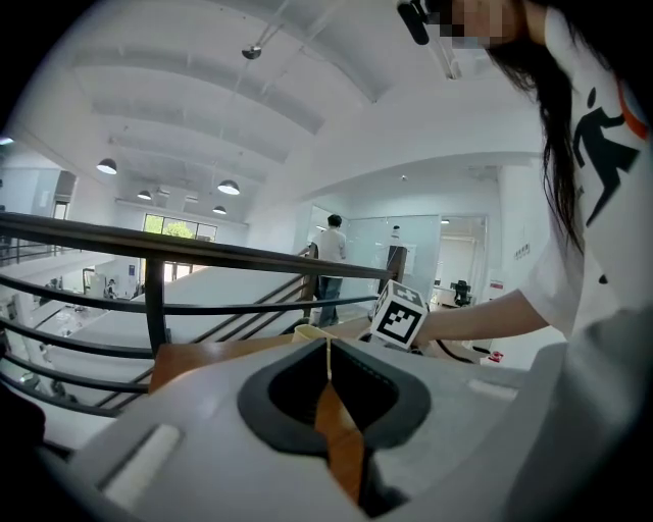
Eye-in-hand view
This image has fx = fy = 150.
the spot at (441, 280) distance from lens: 4.18 meters
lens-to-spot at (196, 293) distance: 1.43 meters
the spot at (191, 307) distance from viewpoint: 0.41 meters
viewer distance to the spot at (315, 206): 3.62 meters
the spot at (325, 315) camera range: 2.05 meters
